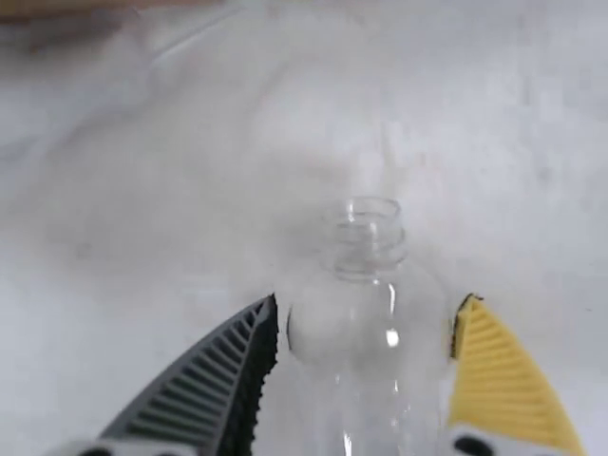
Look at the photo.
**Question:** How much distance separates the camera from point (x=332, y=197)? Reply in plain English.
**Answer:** Point (x=332, y=197) has a depth from the camera of 5.3 inches.

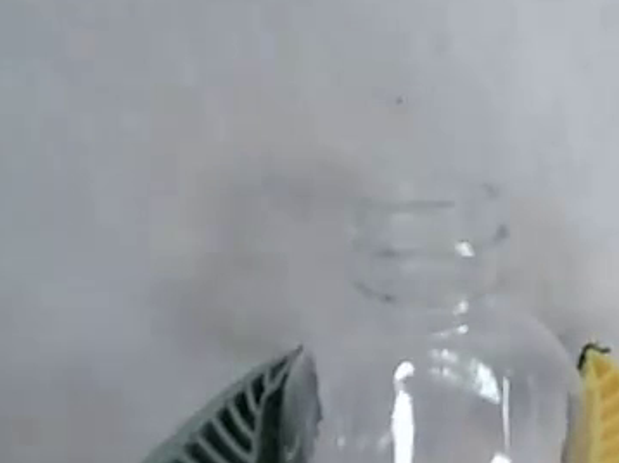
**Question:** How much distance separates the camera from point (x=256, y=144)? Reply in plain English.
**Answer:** Point (x=256, y=144) has a depth from the camera of 5.2 inches.

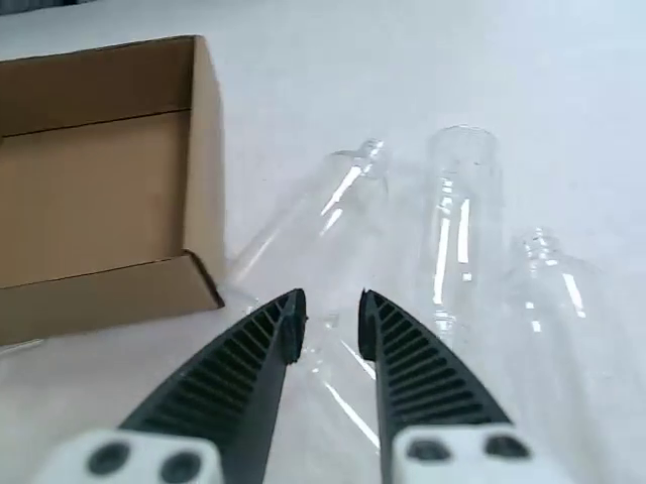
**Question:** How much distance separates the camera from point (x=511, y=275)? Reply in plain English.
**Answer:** Point (x=511, y=275) has a depth from the camera of 9.4 inches.

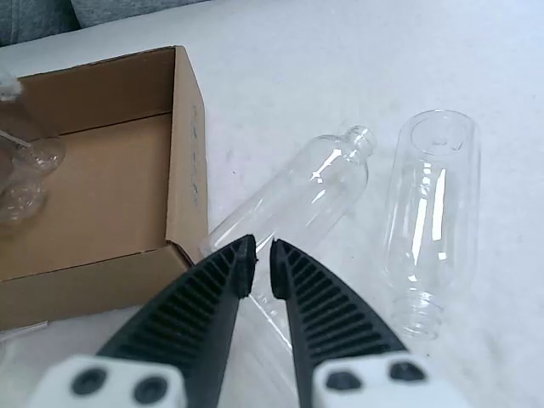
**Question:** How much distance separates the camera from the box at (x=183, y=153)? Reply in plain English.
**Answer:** The box at (x=183, y=153) has a depth from the camera of 8.5 inches.

